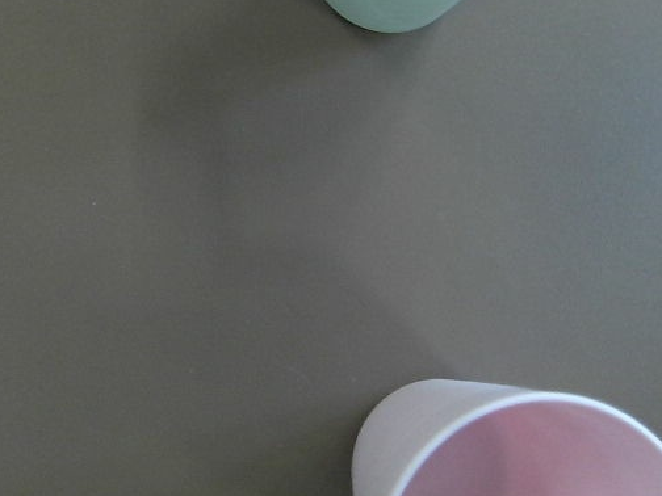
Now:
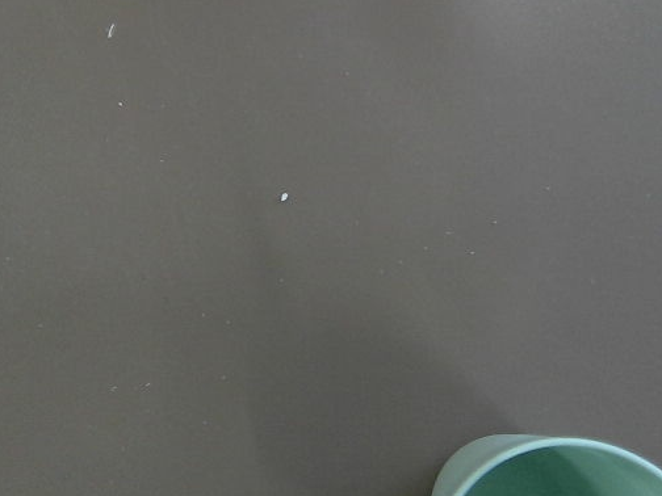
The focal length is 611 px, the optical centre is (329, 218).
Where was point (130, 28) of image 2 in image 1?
out of view
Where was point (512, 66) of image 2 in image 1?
out of view
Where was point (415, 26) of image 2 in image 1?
out of view
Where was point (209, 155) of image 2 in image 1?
out of view
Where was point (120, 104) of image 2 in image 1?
out of view
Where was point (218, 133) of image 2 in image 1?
out of view
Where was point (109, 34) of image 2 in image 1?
out of view
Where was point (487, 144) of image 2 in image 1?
out of view
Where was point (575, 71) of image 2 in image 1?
out of view
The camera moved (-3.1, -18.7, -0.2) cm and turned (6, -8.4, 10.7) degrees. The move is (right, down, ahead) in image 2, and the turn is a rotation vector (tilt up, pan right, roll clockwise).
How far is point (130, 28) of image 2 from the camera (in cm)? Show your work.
Match in image 1: out of view, so can't triangulate
Depth by eye ≈ 27.8 cm
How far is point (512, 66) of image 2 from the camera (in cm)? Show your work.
Match in image 1: out of view, so can't triangulate
Depth by eye ≈ 26.5 cm
